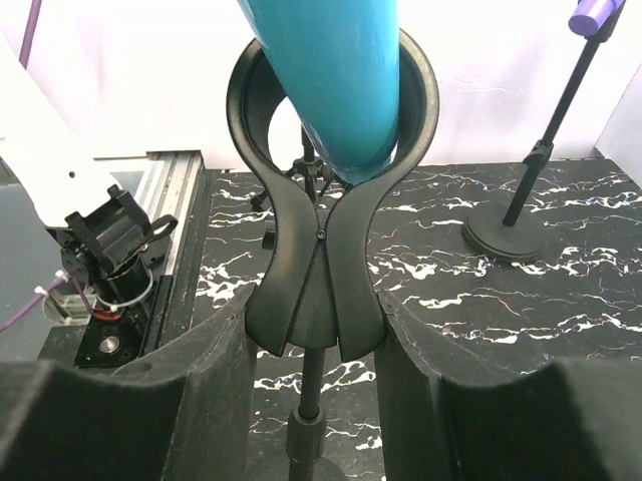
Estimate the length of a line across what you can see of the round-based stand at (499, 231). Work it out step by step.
Actual size ~ 10.9 cm
Edge pixels: (466, 221), (545, 246)
Size in pixels = sqrt((545 - 466)**2 + (246 - 221)**2) = 83 px
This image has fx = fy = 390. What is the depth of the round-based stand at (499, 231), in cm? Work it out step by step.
Distance from the camera = focal length * actual size / size in pixels = 390 * 10.9 / 83 = 51.2 cm
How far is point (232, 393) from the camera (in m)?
0.098
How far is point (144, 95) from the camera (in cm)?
62.3
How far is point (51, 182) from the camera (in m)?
0.345
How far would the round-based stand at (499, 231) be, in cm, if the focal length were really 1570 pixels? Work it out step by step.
Distance from the camera = focal length * actual size / size in pixels = 1570 * 10.9 / 83 = 206.2 cm
